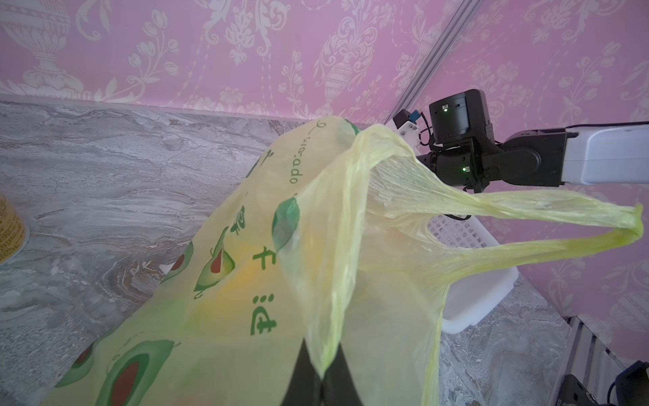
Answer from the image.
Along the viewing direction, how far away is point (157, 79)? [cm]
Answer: 43.4 cm.
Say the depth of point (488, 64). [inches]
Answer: 25.2 in.
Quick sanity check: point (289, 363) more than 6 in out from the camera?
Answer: Nope.
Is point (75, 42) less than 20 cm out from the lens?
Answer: Nope.
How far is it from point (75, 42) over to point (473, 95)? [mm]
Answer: 592 mm.
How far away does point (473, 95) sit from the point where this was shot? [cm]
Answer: 30.2 cm.
